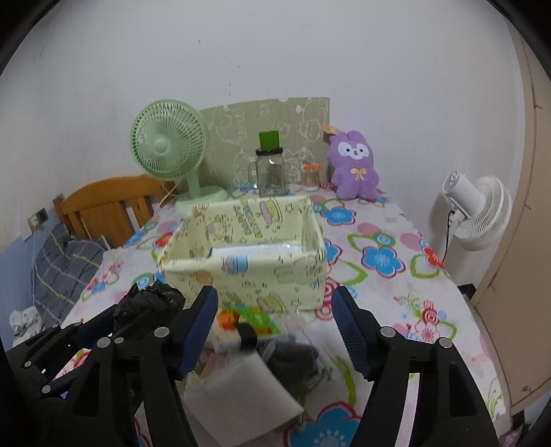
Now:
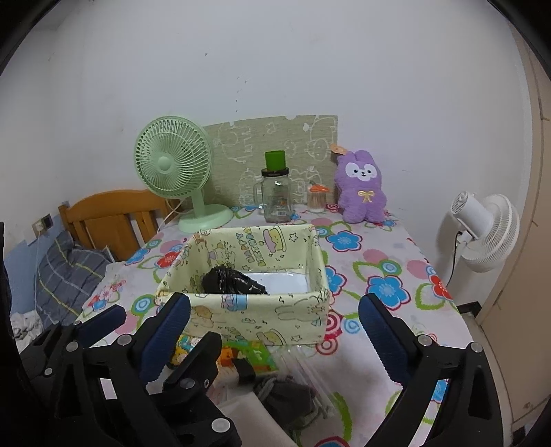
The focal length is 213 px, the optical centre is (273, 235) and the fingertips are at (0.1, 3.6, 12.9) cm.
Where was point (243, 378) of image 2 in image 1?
[246, 341]
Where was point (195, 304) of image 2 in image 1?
[196, 268]
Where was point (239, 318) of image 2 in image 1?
[240, 282]
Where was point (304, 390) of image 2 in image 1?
[306, 350]
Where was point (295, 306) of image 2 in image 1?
[294, 266]
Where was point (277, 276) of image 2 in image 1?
[273, 247]
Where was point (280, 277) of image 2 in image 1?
[276, 248]
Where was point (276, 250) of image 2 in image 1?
[272, 221]
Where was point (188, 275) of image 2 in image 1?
[188, 247]
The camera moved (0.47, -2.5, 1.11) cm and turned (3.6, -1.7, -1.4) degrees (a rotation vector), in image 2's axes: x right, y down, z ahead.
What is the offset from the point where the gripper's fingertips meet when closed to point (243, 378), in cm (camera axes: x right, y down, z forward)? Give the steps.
Match in image 1: (246, 341)
Lens distortion: too large to triangulate
Depth ≈ 17.4 cm
Right of the camera ≈ -3.0 cm
Down from the camera ≈ 14.1 cm
From the fingertips = (right, down, depth) − fingertips = (-3.0, 14.1, 17.4) − (0.1, 3.6, 12.9) = (-3.1, 10.5, 4.5) cm
Is that point where the fingertips would close? no
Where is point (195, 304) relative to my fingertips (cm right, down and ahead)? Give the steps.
Match in image 1: (196, 268)
Lens distortion: too large to triangulate
Depth ≈ 20.5 cm
Right of the camera ≈ -8.2 cm
Down from the camera ≈ 7.2 cm
From the fingertips = (right, down, depth) − fingertips = (-8.2, 7.2, 20.5) − (0.1, 3.6, 12.9) = (-8.3, 3.6, 7.6) cm
Is that point where the fingertips would close? no
